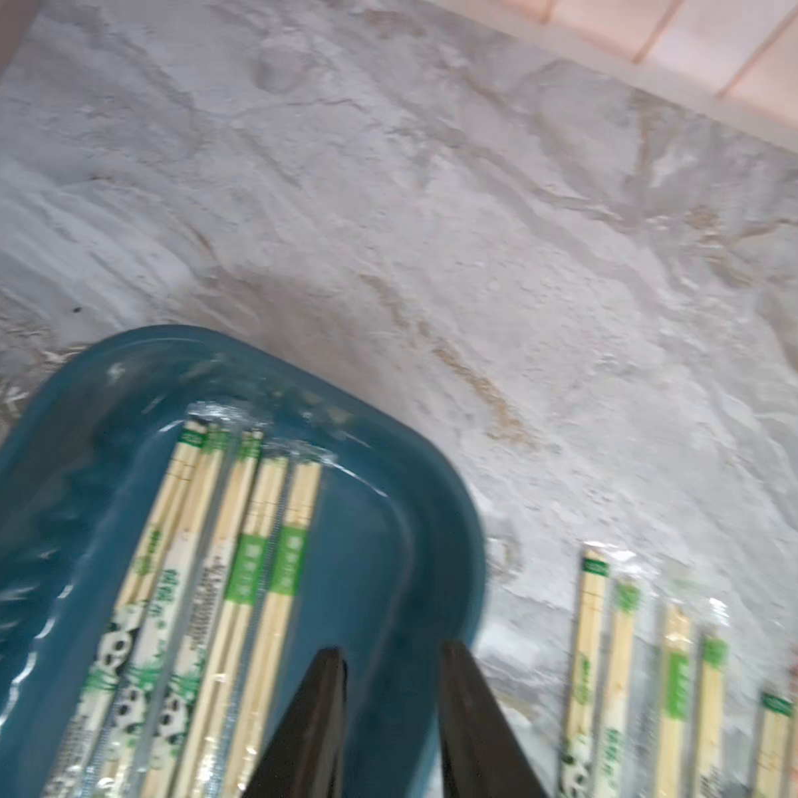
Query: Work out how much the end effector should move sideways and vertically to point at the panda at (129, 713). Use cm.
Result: 10.8 cm to the left and 10.1 cm down
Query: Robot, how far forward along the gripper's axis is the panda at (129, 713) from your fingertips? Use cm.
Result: 5.0 cm
